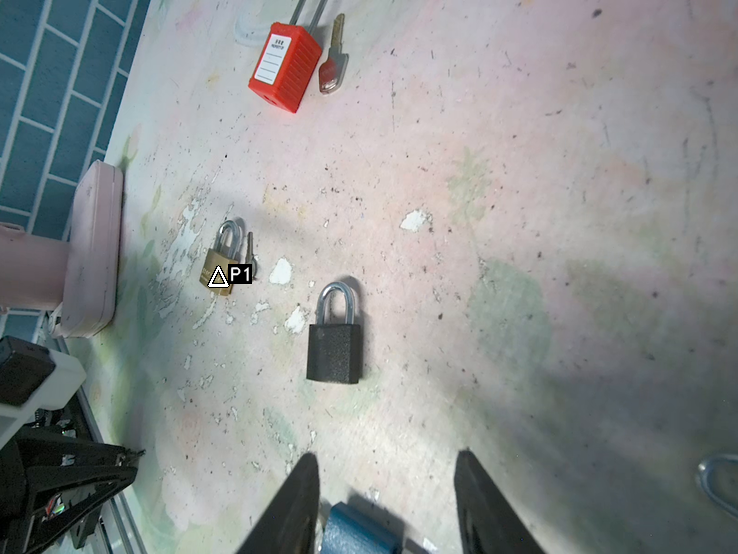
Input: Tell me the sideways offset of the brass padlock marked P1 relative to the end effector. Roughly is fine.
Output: That's 121 millimetres to the left.
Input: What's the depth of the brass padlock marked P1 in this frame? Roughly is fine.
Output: Approximately 236 millimetres.
